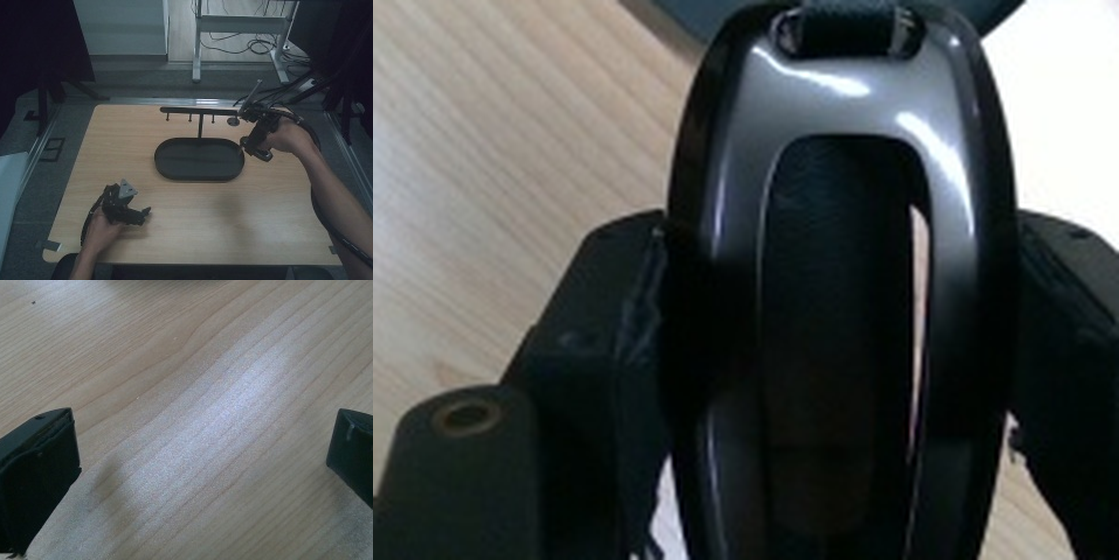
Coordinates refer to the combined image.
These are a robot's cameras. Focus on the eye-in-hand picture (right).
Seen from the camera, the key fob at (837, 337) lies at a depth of 85 mm.
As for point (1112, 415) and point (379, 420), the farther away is point (379, 420).
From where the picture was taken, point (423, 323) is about 297 mm away.
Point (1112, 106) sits 278 mm from the camera.
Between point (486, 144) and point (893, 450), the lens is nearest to point (893, 450).
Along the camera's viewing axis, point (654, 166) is 283 mm out.
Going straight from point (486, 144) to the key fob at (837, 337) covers 226 mm.
